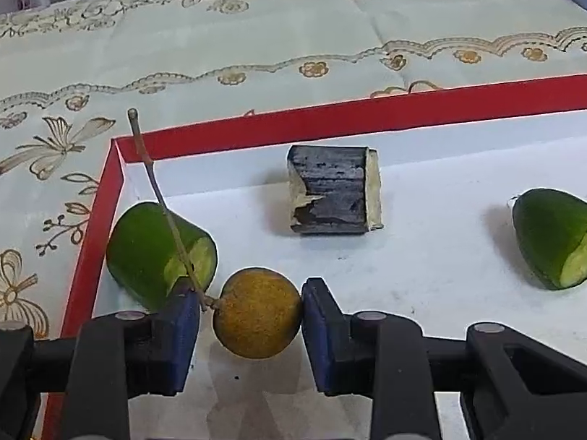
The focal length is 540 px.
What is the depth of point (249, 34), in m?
0.40
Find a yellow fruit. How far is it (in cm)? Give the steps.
Location: (256, 311)
Endpoints: (237, 355), (278, 273)
Apparent span = √((278 - 237)² + (355 - 273)²) = 92 px
True span ≈ 2.4 cm
Distance = focal length · true span / apparent span = 540 · 2.4 / 92 = 14.1 cm
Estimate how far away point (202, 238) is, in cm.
18.7
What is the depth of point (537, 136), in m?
0.24
